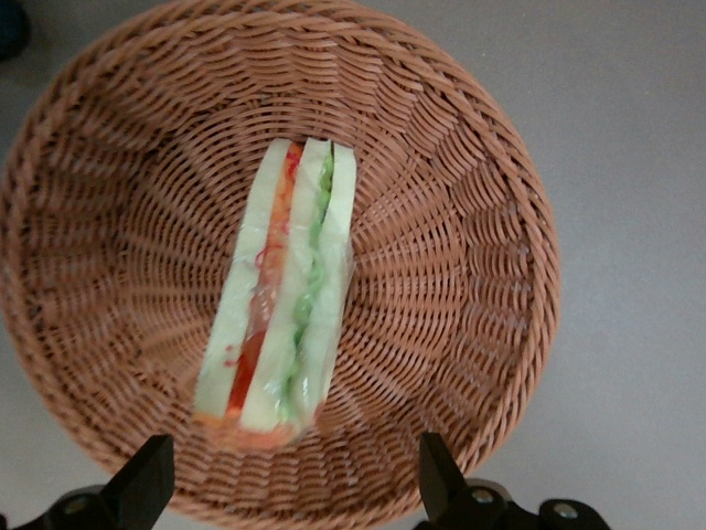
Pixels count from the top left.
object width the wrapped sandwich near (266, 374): 5 cm
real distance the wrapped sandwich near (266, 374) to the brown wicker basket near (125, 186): 16 cm
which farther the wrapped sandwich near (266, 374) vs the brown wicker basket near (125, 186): the brown wicker basket
